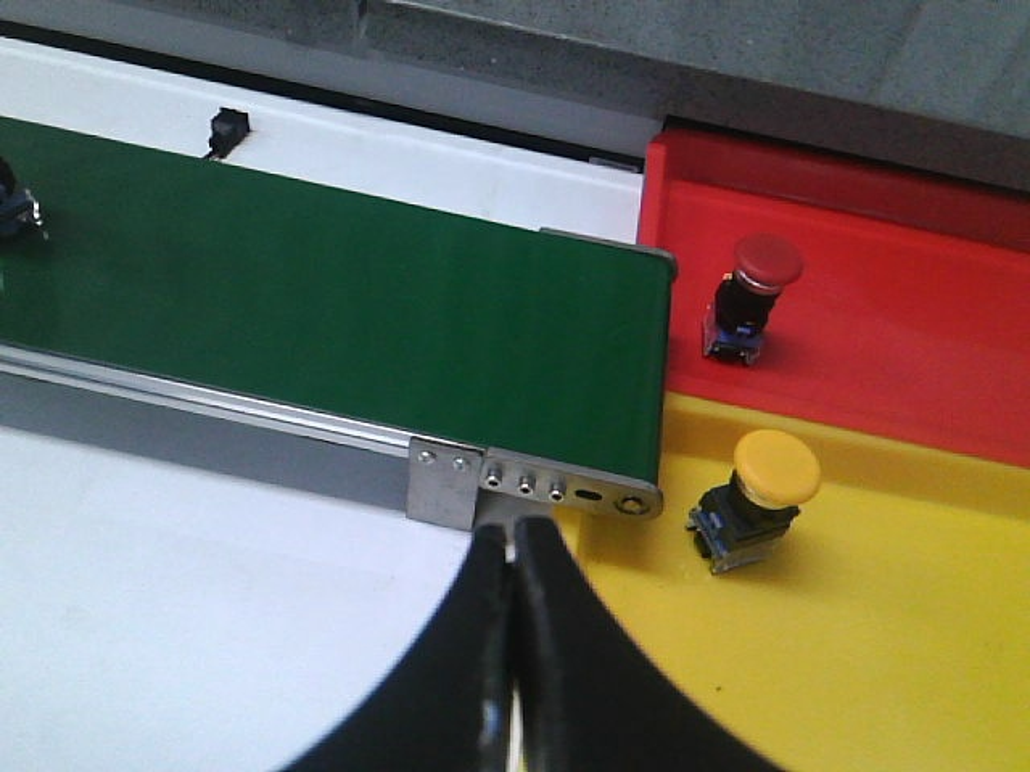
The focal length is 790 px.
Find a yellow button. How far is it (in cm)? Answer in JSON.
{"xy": [778, 467], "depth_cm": 34.3}
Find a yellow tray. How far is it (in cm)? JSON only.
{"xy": [871, 647], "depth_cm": 37.4}
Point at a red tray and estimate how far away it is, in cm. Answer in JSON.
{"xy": [898, 338], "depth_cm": 50.9}
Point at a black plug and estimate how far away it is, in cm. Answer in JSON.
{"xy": [230, 127], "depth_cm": 56.4}
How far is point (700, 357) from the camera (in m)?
0.481
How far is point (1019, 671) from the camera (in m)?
0.373
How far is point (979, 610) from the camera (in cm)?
39.2
